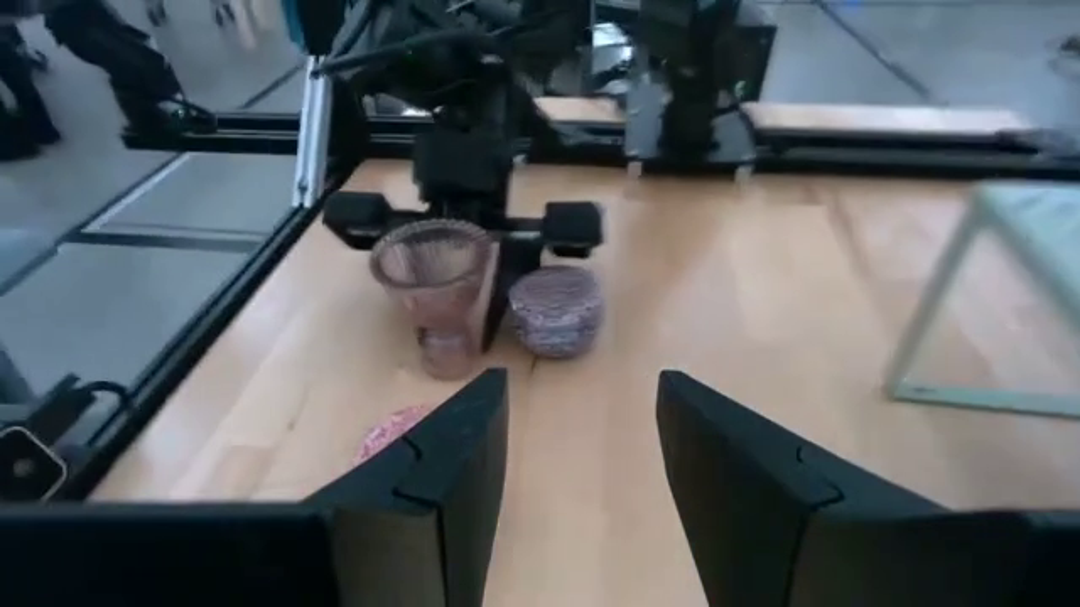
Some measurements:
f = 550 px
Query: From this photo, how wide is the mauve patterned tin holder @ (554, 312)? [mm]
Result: About 60 mm
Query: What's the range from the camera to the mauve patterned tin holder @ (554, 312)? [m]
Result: About 0.347 m
